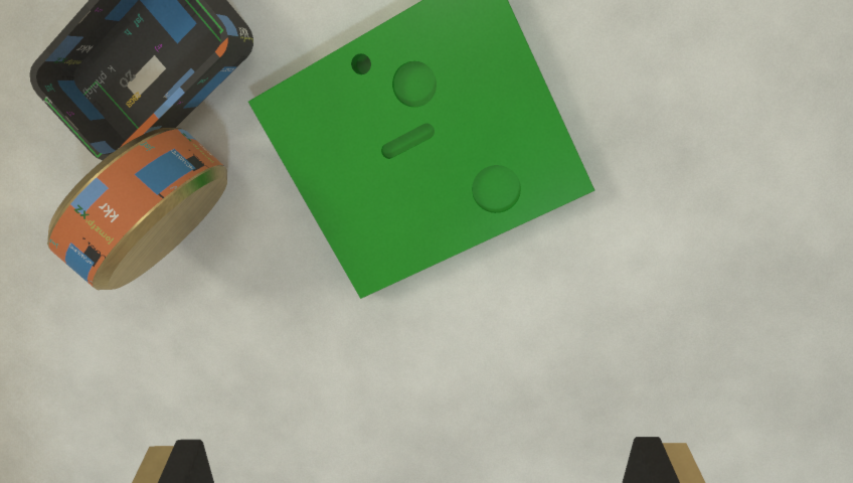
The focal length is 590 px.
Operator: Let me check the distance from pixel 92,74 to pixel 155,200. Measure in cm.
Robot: 11.4 cm
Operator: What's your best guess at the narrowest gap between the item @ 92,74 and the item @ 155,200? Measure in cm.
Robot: 0.8 cm
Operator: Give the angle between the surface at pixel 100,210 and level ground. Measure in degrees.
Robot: 16 deg
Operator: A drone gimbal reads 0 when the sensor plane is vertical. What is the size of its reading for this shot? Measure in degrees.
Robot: 72 deg
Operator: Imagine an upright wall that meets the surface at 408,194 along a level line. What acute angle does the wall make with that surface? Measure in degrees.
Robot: 90 deg
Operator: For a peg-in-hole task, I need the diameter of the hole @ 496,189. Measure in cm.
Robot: 2.5 cm
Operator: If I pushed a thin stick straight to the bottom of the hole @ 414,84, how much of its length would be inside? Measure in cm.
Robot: 0.5 cm
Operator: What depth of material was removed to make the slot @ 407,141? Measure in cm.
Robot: 0.4 cm
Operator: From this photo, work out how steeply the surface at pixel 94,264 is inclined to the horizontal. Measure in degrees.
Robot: 17 deg
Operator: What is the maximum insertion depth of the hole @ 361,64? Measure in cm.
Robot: 1.2 cm
